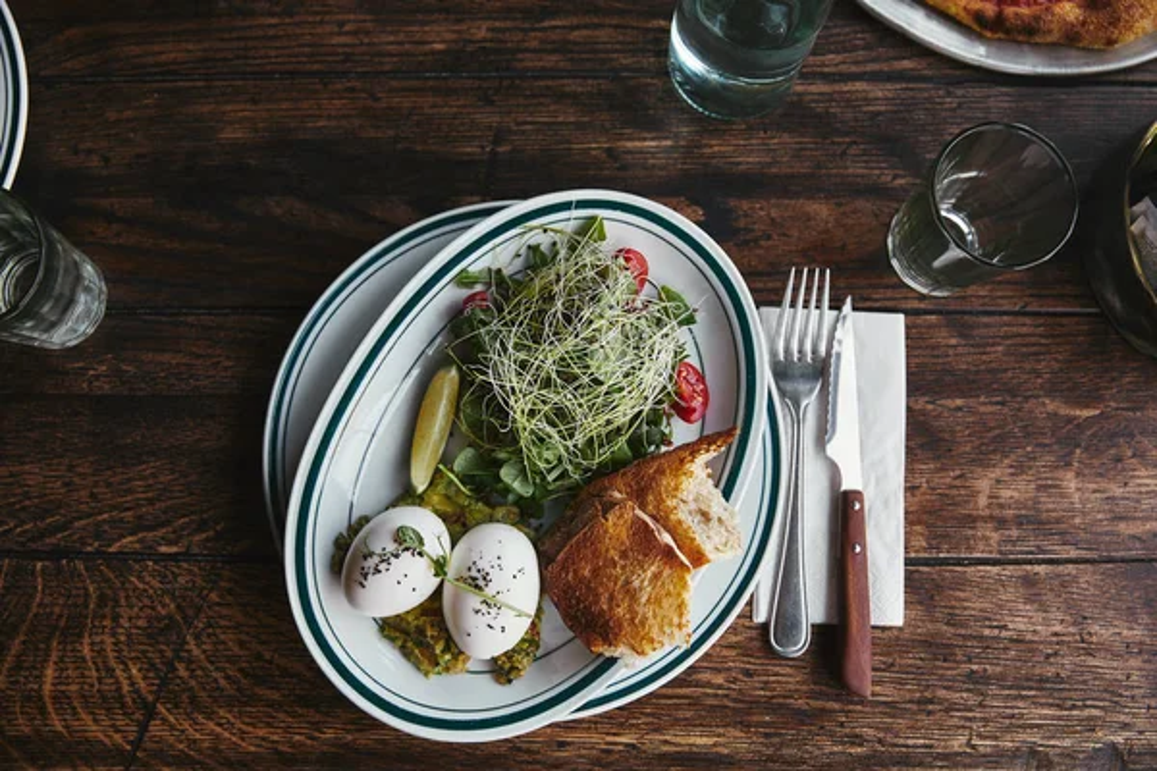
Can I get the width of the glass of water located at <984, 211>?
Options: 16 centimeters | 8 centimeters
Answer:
8 centimeters
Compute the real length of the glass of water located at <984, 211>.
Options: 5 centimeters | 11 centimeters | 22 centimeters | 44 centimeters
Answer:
11 centimeters
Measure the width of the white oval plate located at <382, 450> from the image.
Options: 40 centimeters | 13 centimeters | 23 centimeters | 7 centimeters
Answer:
23 centimeters
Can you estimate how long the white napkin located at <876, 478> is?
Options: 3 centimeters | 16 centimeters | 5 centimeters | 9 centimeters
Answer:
16 centimeters
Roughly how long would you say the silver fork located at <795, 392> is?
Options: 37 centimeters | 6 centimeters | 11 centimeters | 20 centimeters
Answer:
20 centimeters
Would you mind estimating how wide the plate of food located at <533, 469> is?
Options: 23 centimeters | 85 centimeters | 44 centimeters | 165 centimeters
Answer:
23 centimeters
